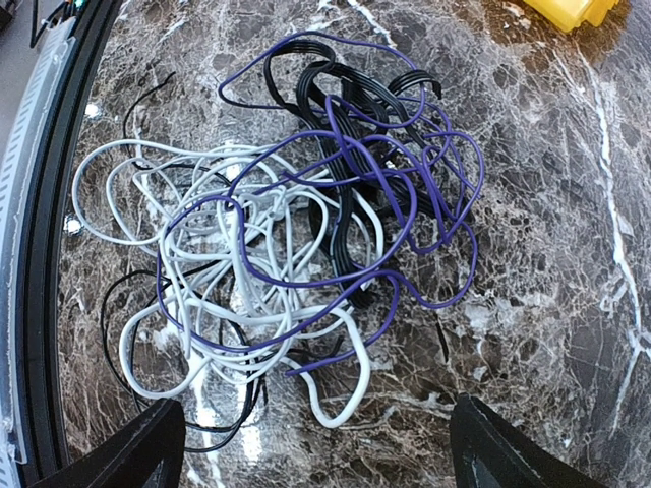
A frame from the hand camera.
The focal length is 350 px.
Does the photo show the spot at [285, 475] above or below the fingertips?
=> The spot at [285, 475] appears below the fingertips in the photo.
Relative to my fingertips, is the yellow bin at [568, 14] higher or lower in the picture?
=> The yellow bin at [568, 14] is higher in the picture.
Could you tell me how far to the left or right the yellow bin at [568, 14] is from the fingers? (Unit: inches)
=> About 5.5 inches to the right.
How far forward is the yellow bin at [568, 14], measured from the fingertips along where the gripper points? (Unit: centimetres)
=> 10.9 centimetres forward.
